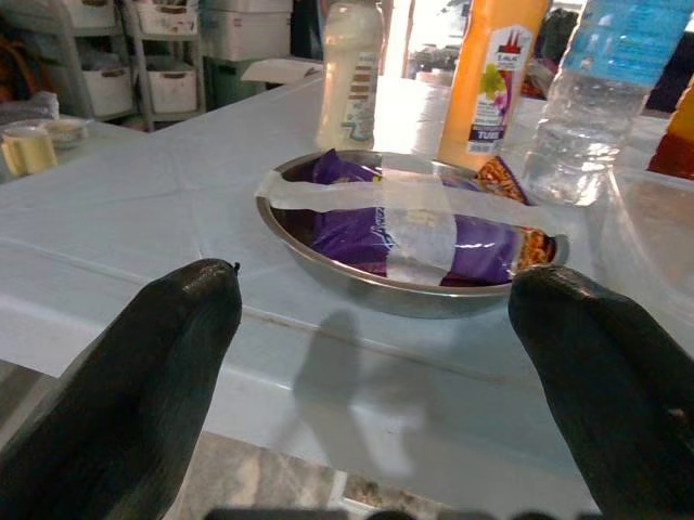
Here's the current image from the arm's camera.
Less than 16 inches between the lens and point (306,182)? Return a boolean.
True
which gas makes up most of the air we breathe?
nitrogen
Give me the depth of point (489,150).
14.2 inches
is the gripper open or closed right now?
it's open
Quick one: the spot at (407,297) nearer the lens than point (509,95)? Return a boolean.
True
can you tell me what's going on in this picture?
two dark gripper fingers reach toward a shiny metal dish with a packet taped into it, on a pale table with several bottles behind.
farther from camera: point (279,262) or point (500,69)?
Point (500,69)
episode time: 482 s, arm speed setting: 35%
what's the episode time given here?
the episode time is 482 s.
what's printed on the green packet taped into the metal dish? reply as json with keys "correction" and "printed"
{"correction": "the packet is purple, not green", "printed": "pale lettering and a picture of brownish-orange food"}
